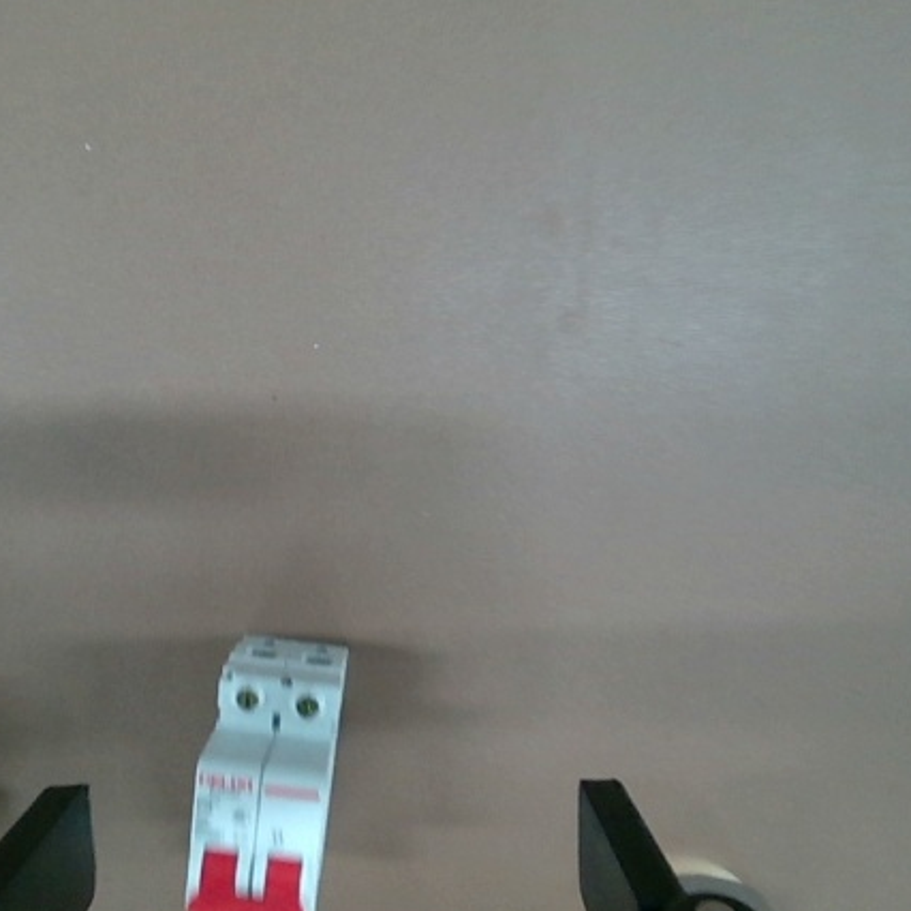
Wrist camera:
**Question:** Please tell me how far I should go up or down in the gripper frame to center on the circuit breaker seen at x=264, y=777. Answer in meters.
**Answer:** Down 0.025 m.

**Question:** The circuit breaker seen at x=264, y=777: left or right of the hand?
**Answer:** Left.

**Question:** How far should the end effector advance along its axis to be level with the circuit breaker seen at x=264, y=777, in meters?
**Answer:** About 0.061 m.

